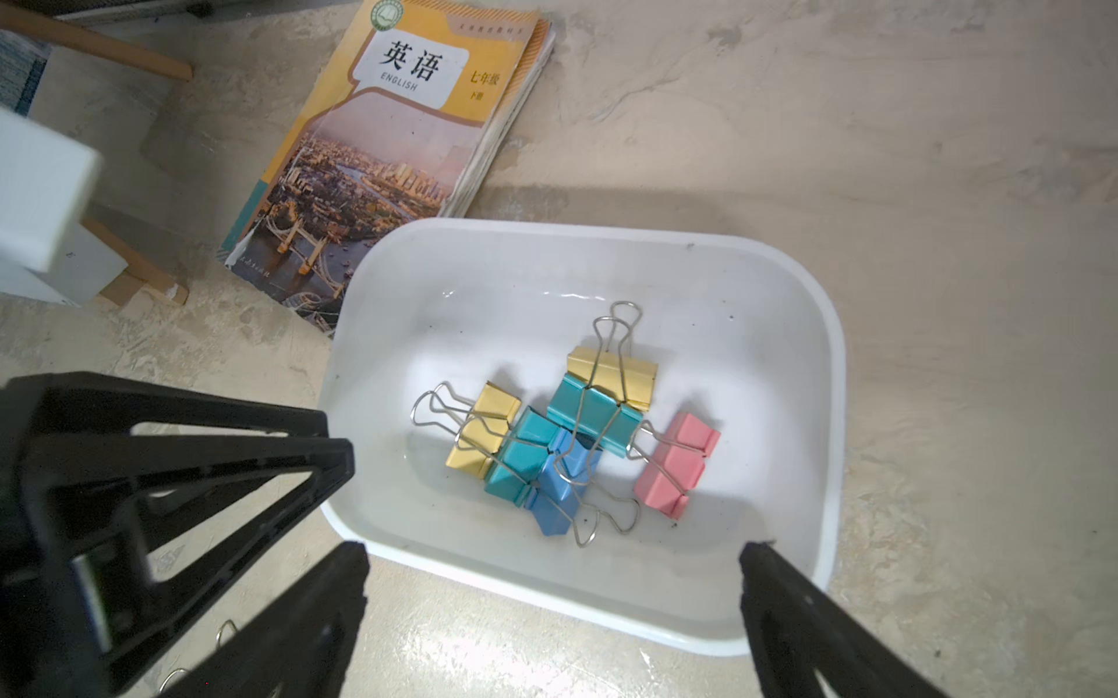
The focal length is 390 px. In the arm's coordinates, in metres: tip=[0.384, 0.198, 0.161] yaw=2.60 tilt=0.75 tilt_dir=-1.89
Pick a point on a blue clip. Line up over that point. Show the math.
Blue clip: at (607, 415)
Going straight down, the gripper lands at: (605, 506)
Offset right in the picture ≈ 0.004 m
Offset up in the picture ≈ 0.047 m
Picture right, in the arm's axes = (cos(yaw), sin(yaw)) = (cos(2.60), sin(2.60)) = (-0.857, 0.516)
Picture up, in the arm's axes = (-sin(yaw), cos(yaw)) = (-0.516, -0.857)
Move = offset right · picture right + offset up · picture up = 0.004 · (-0.857, 0.516) + 0.047 · (-0.516, -0.857) = (-0.028, -0.038) m
Target = tip + move = (0.384, 0.198) + (-0.028, -0.038) = (0.356, 0.160) m
Length of the move = √((-0.028)² + (-0.038)²) = 0.047 m
Lined up already (within 0.02 m)? 0.047 ≥ 0.02, so no
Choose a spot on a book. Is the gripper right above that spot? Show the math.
Book: at (386, 153)
Going straight down, the gripper lands at: (605, 506)
Offset right in the picture ≈ -0.159 m
Offset up in the picture ≈ 0.235 m
Picture right, in the arm's axes = (cos(yaw), sin(yaw)) = (cos(2.60), sin(2.60)) = (-0.857, 0.516)
Picture up, in the arm's axes = (-sin(yaw), cos(yaw)) = (-0.516, -0.857)
Move = offset right · picture right + offset up · picture up = -0.159 · (-0.857, 0.516) + 0.235 · (-0.516, -0.857) = (0.015, -0.283) m
Target = tip + move = (0.384, 0.198) + (0.015, -0.283) = (0.399, -0.085) m
Length of the move = √(0.015² + (-0.283)²) = 0.283 m
Lined up (within 0.02 m)? 0.283 ≥ 0.02, so no
